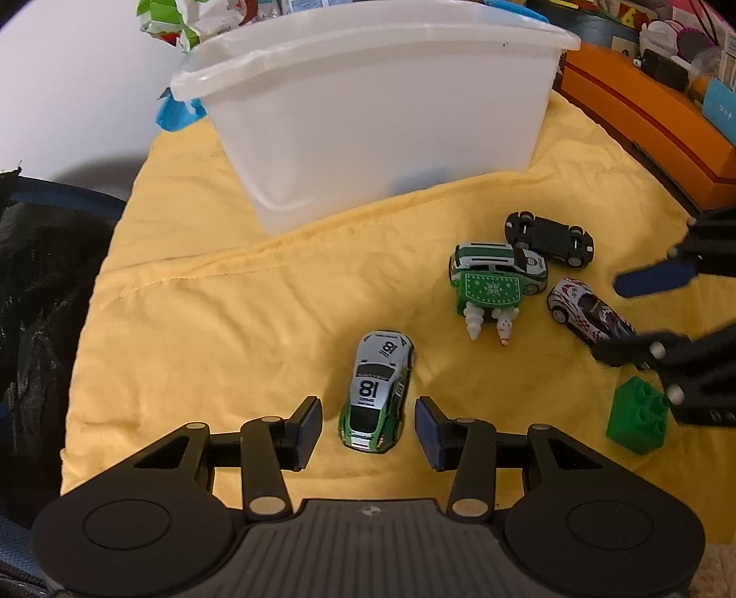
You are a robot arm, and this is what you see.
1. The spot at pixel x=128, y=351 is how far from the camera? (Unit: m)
0.197
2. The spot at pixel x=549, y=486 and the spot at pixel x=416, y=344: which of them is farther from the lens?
spot at pixel x=416, y=344
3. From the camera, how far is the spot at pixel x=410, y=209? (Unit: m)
0.237
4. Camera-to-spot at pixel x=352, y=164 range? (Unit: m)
0.201
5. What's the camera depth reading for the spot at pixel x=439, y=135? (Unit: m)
0.200
